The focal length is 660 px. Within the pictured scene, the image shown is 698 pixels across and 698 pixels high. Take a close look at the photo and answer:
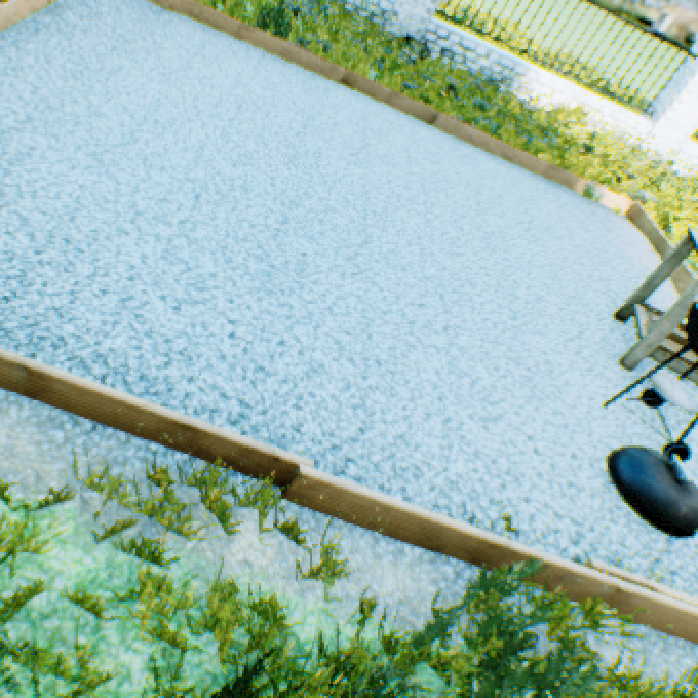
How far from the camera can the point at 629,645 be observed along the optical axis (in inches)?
146

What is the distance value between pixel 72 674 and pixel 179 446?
1036 millimetres

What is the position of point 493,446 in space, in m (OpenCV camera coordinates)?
(0.84, 0.56, 4.10)

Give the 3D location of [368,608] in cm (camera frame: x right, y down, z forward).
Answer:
(7, 111, 299)

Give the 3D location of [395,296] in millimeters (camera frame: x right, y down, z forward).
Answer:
(314, -402, 4839)

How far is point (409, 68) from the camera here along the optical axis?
10.1 m

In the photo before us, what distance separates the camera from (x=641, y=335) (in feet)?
18.7

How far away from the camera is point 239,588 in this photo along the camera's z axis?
9.41 ft

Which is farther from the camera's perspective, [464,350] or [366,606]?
[464,350]

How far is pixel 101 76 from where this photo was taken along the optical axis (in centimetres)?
543

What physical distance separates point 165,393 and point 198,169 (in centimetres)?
232

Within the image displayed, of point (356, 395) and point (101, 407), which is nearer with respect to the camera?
point (101, 407)

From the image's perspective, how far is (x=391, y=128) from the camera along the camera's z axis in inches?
300

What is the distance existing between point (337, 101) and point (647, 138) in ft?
23.9

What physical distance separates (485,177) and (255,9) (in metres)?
4.45

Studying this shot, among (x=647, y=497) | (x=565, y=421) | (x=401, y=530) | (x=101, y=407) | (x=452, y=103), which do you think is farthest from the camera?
(x=452, y=103)

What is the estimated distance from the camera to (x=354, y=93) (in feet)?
26.9

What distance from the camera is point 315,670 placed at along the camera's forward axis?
107 inches

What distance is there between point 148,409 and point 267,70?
560 cm

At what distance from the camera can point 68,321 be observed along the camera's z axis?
3273 mm

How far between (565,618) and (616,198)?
7259mm

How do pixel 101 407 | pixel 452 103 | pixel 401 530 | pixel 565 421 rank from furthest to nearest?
pixel 452 103
pixel 565 421
pixel 401 530
pixel 101 407
